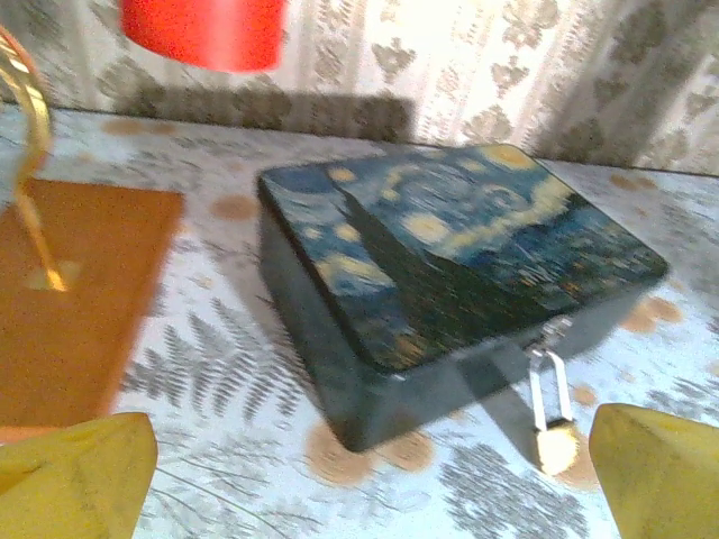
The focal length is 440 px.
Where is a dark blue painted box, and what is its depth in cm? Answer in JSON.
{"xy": [449, 258], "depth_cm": 26.4}
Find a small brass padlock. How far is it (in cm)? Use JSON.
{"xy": [554, 444], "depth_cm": 26.0}
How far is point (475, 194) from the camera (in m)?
0.322
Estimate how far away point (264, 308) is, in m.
0.321
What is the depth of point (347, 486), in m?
0.241
